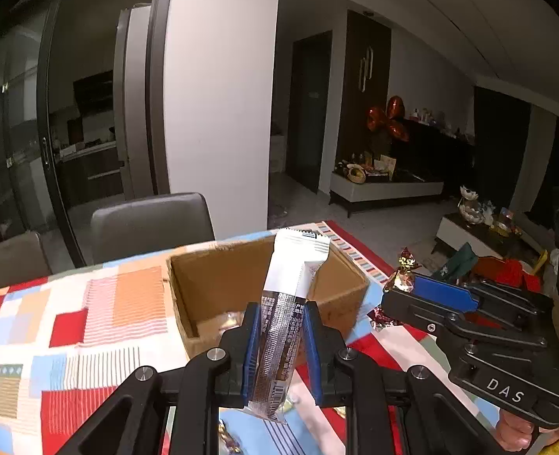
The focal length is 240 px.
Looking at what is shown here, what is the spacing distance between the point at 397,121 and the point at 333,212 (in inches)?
54.95

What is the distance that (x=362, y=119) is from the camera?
2.34 meters

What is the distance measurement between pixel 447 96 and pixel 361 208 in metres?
2.56

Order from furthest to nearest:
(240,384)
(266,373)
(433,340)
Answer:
(433,340) → (266,373) → (240,384)

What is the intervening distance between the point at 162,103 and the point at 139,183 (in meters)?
0.53

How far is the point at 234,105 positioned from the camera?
1156mm

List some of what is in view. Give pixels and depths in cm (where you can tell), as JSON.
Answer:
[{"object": "patchwork tablecloth", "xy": [69, 334]}, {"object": "candy", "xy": [403, 276], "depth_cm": 14.2}, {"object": "open cardboard box", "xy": [221, 272], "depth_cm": 34.6}]

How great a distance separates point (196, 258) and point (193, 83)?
108.6cm

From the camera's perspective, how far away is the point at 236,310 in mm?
397

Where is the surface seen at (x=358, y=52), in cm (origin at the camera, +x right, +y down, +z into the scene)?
(80.6, -185.3, 192.3)

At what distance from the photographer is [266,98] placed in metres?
1.20

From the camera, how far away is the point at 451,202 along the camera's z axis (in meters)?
3.35

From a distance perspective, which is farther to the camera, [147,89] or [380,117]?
[380,117]

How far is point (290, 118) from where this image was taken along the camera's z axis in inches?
128.01

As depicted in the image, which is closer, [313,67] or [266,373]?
[266,373]

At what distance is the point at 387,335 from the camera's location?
1.224ft

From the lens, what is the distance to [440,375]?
0.28 meters

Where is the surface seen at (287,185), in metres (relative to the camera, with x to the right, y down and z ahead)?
(0.110, -0.564, 3.210)
